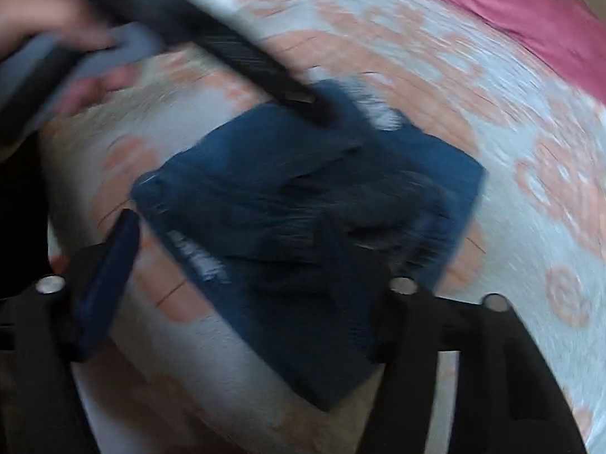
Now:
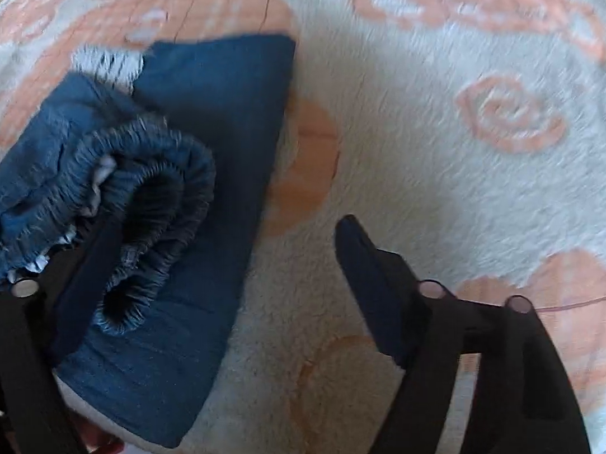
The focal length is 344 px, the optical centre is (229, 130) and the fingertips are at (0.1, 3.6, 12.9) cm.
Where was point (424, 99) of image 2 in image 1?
[532, 260]
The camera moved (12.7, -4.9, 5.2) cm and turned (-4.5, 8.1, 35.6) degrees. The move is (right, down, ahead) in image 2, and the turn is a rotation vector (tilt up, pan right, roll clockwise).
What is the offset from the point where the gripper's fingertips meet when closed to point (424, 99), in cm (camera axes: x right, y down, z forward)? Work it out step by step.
Match in image 1: (532, 260)
Lens distortion: too large to triangulate
Depth ≈ 17.4 cm
Right of the camera ≈ 11.3 cm
Down from the camera ≈ -1.8 cm
Offset = (right, down, depth) - fingertips = (11.3, -1.8, 17.4) - (0.1, 3.6, 12.9) = (11.2, -5.4, 4.5) cm
Between the fingers? no
